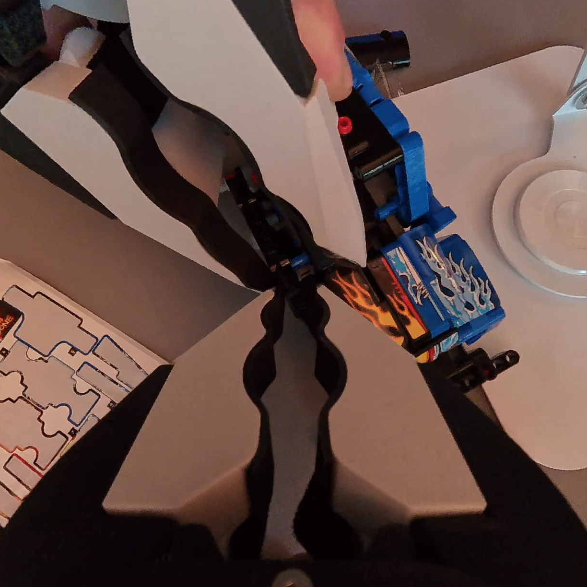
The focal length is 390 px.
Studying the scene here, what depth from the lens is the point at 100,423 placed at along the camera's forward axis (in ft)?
0.251

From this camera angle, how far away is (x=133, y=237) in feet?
0.729

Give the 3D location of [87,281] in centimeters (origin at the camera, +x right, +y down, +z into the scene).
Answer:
(-11.3, -0.5, 21.4)

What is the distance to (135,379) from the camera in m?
0.195

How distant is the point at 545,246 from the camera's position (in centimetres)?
20.6

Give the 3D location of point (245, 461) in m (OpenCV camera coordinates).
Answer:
(-0.009, 0.031, 0.068)

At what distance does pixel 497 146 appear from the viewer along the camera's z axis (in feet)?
0.778

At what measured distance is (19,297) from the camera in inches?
8.24

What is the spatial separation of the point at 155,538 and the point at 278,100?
0.092m

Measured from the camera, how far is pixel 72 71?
0.109 meters

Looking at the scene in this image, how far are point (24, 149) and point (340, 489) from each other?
126 millimetres

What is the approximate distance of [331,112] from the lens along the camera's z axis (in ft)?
0.340

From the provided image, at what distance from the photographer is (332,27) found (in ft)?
0.343

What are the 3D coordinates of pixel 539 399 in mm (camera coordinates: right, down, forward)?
(123, 54, 188)
